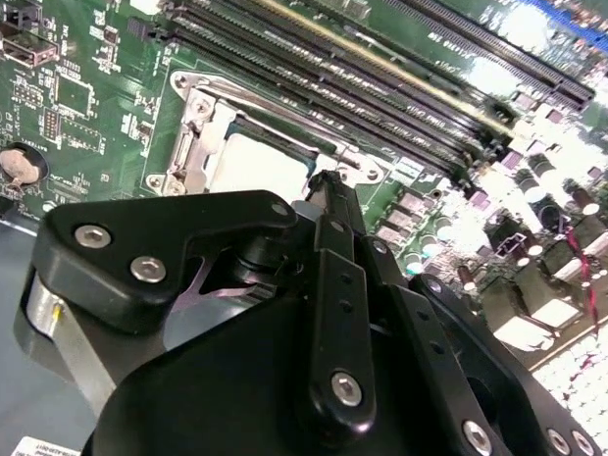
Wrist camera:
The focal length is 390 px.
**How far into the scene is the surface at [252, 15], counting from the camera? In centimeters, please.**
14.5

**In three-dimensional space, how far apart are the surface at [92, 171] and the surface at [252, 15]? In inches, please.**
4.6

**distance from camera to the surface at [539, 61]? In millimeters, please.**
139

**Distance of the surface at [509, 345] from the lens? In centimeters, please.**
21.0

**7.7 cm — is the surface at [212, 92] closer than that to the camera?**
no

